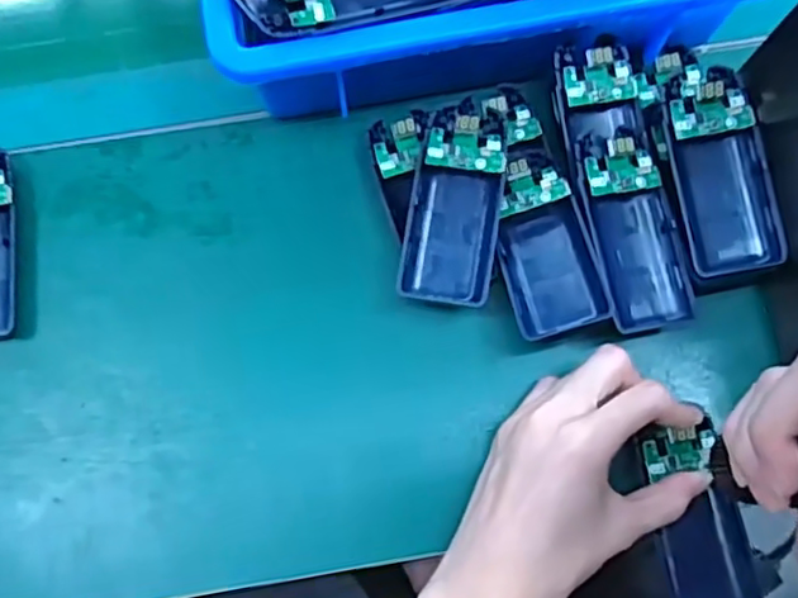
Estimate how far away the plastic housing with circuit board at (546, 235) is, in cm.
38.8
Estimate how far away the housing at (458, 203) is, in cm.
39.3
